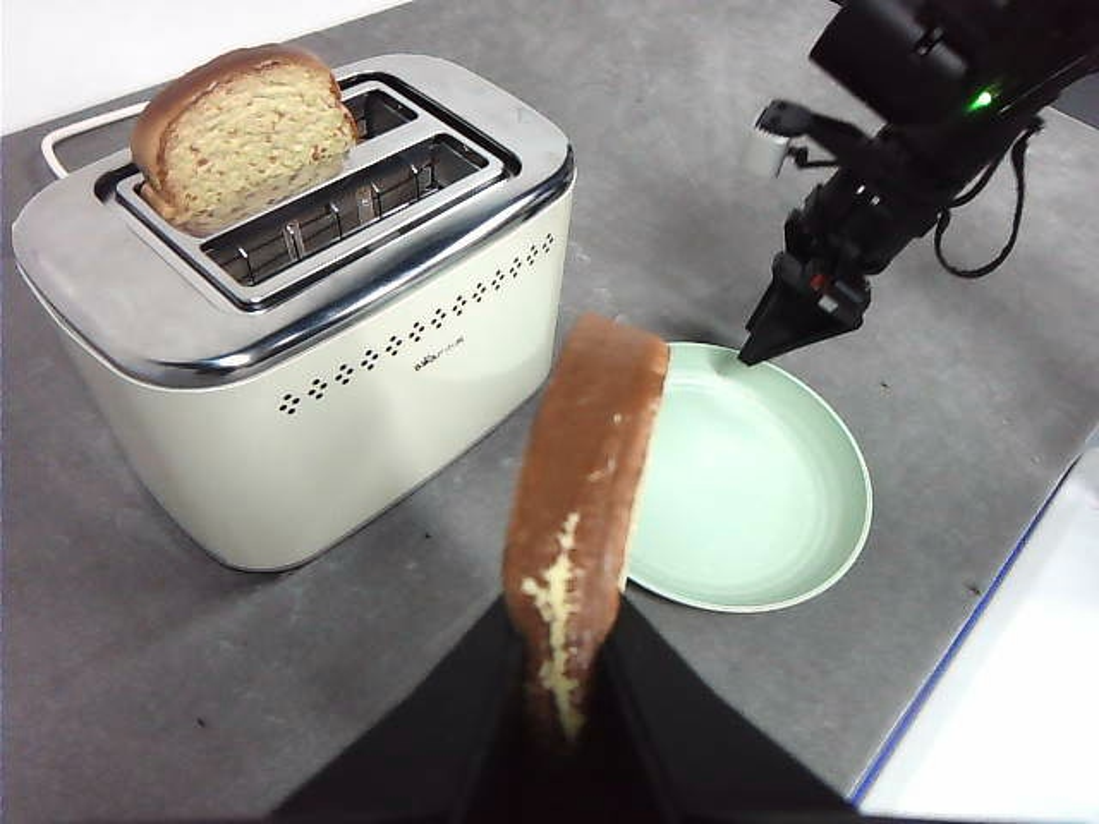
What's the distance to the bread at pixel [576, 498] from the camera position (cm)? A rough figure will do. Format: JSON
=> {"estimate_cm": 9}
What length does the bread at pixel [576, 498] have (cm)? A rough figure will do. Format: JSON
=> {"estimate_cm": 5}
